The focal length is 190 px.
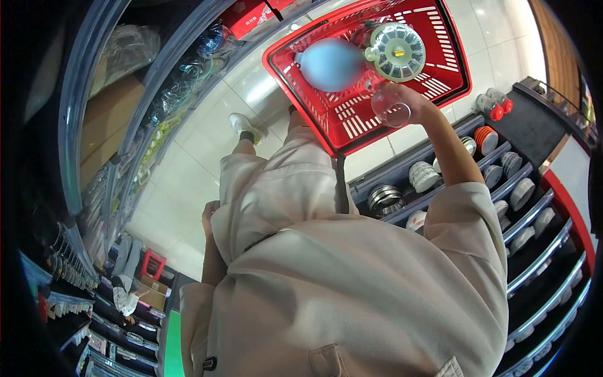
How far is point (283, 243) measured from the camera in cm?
26.1

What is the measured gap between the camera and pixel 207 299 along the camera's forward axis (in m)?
0.254

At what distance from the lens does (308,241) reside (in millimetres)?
246

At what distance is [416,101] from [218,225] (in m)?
0.513

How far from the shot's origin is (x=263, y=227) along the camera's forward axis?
33.1 cm

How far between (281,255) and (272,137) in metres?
1.015

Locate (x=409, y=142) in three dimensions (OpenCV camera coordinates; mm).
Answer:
(732, -345, 1246)

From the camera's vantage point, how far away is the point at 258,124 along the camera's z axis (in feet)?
3.633

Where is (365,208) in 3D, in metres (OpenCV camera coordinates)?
(0.380, 0.126, 1.267)

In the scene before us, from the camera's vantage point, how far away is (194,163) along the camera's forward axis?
51.80 inches

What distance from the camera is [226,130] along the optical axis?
1153 mm

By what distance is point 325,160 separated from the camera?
0.462 meters

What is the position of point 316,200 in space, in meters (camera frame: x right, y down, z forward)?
(0.014, 0.019, 0.364)

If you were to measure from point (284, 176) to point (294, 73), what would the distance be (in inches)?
11.29

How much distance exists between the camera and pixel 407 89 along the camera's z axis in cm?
32.9

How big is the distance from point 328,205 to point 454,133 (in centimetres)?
28.7
